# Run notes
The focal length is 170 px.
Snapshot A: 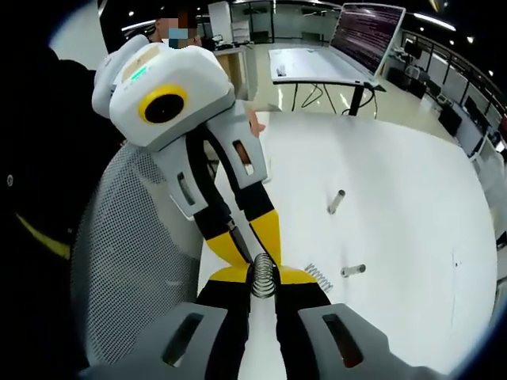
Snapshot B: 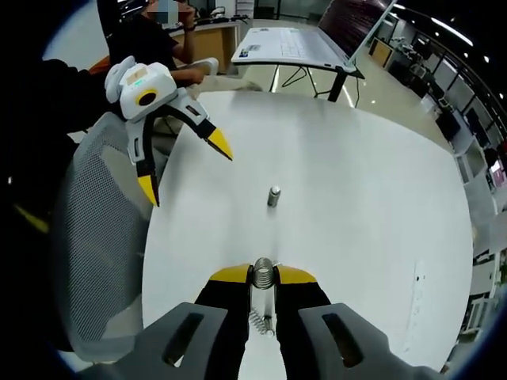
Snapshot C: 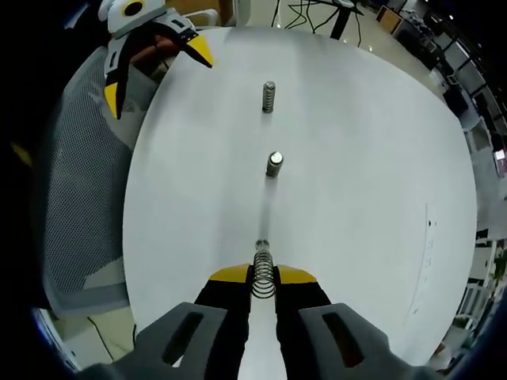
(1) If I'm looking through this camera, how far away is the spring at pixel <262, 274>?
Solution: ~4.5 inches
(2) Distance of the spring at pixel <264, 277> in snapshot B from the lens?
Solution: ~4.2 inches
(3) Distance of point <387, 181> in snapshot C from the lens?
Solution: ~8.7 inches
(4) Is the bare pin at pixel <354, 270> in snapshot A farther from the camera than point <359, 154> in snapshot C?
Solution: nope
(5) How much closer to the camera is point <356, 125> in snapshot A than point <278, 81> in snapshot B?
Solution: 49.4 inches
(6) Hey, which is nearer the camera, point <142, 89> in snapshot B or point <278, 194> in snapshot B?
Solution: point <142, 89> in snapshot B
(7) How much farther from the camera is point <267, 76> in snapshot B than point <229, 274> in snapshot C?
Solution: 63.1 inches
